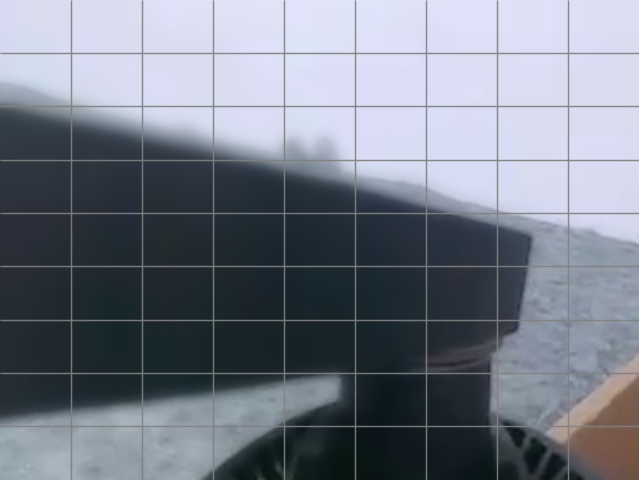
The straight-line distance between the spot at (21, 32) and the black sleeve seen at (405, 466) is twenty-five inches.
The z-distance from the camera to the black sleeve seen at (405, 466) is four inches.
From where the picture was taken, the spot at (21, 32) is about twenty-seven inches away.
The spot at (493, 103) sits nineteen inches from the camera.
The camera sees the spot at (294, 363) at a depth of three inches.
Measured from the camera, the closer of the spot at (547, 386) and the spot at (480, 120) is the spot at (547, 386).
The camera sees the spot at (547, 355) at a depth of fourteen inches.
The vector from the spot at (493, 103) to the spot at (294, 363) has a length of sixteen inches.
